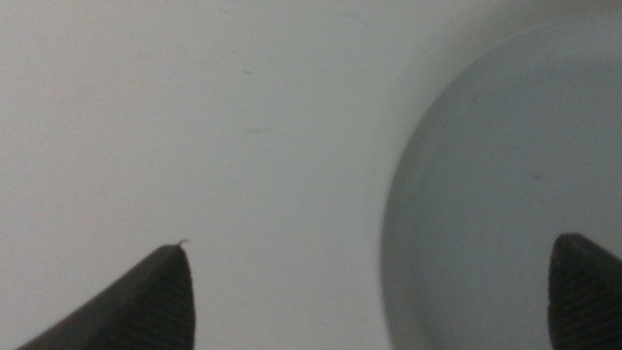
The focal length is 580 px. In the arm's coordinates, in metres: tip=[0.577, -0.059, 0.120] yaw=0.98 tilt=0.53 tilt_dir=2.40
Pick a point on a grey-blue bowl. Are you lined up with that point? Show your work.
Grey-blue bowl: pixel (585, 160)
Spot straight below the gripper: (345, 248)
Gap right in the picture ≈ 0.097 m
Gap up in the picture ≈ 0.030 m
Picture right, in the arm's axes = (cos(yaw), sin(yaw)) = (cos(0.98), sin(0.98)) = (0.557, 0.830)
Picture up, in the arm's axes = (-sin(yaw), cos(yaw)) = (-0.830, 0.557)
Move = gap right × picture right + gap up × picture up = 0.097 × (0.557, 0.830) + 0.030 × (-0.830, 0.557) = (0.029, 0.097) m
Goal = tip + move = (0.577, -0.059) + (0.029, 0.097) = (0.606, 0.038) m
Distance to move = √(0.029² + 0.097²) = 0.101 m
Lined up (within 0.02 m)? 0.101 ≥ 0.02, so no
